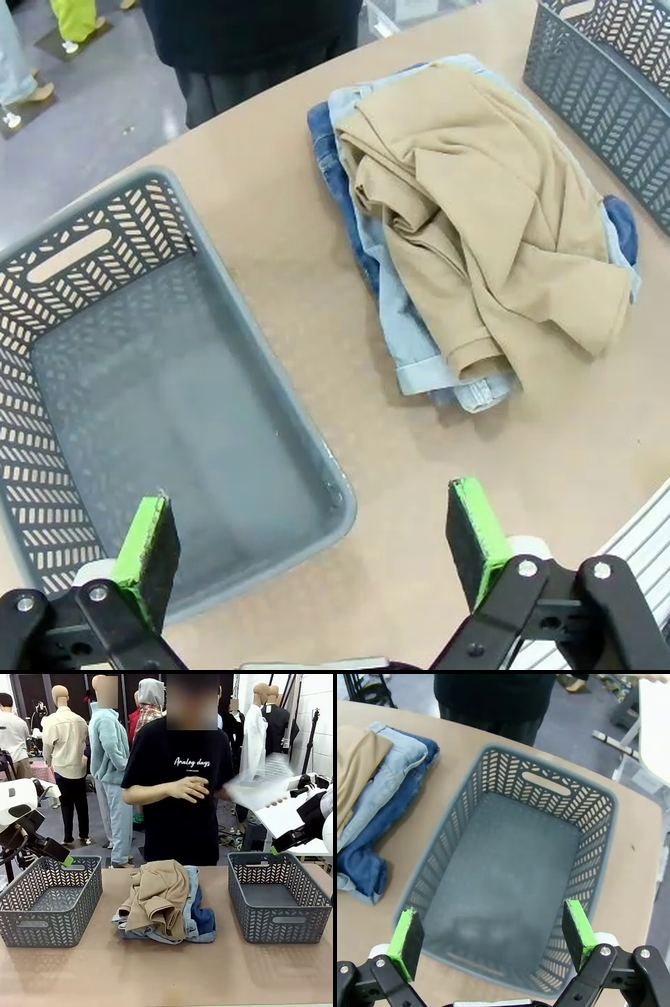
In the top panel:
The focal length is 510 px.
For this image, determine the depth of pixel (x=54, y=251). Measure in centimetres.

I'd say 36.9 cm.

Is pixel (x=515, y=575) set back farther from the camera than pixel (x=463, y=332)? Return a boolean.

false

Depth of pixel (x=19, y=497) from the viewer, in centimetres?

Maybe 30.3 cm.

